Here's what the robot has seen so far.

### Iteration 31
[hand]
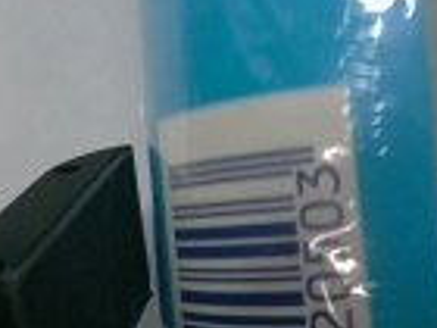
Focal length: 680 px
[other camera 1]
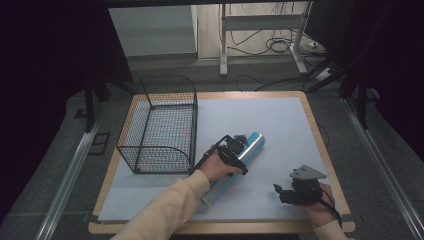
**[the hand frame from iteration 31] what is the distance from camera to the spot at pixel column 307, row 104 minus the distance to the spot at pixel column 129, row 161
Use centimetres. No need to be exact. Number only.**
-3

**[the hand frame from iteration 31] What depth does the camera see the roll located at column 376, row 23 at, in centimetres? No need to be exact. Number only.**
7


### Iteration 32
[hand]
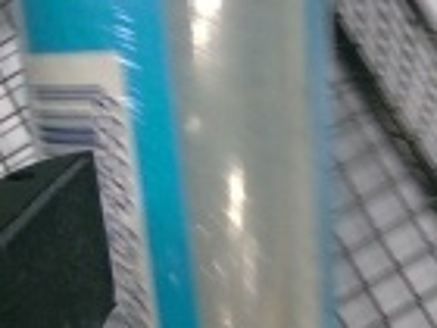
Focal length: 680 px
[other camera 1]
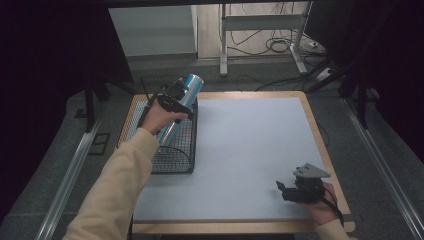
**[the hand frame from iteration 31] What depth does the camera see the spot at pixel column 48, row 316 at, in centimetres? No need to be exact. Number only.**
8

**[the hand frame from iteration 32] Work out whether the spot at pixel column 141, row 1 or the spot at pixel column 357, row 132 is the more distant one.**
spot at pixel column 357, row 132

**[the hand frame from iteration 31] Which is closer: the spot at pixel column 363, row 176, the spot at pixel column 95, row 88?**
spot at pixel column 363, row 176

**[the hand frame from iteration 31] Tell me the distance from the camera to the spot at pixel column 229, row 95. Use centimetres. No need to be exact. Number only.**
7

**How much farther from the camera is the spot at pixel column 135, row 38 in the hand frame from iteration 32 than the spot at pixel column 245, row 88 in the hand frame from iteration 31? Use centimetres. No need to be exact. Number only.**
4

